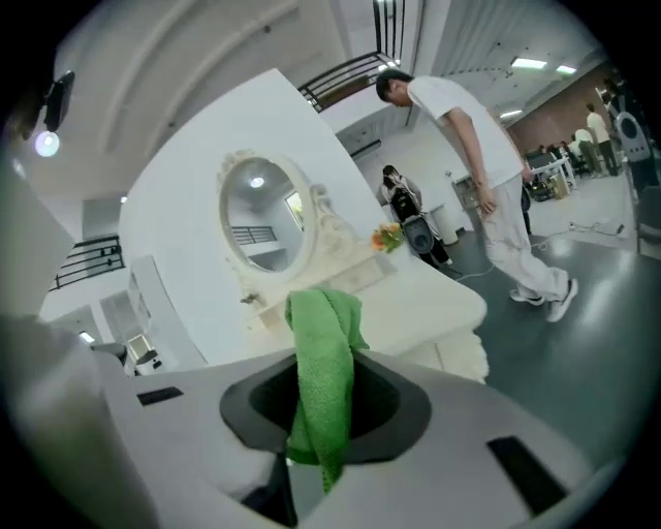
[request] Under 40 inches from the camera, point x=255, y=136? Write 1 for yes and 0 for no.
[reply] 1
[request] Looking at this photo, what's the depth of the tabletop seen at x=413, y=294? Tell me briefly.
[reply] Measured from the camera, the tabletop seen at x=413, y=294 is 11.9 inches away.
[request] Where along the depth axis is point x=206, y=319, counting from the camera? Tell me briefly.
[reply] From the lens, point x=206, y=319 is about 35.5 inches away.
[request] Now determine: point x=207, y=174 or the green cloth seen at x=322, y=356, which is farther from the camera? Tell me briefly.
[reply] Of point x=207, y=174 and the green cloth seen at x=322, y=356, the camera is farther from point x=207, y=174.
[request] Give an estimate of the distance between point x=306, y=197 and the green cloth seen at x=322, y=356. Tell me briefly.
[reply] Taking depth into account, point x=306, y=197 and the green cloth seen at x=322, y=356 are 23.7 inches apart.
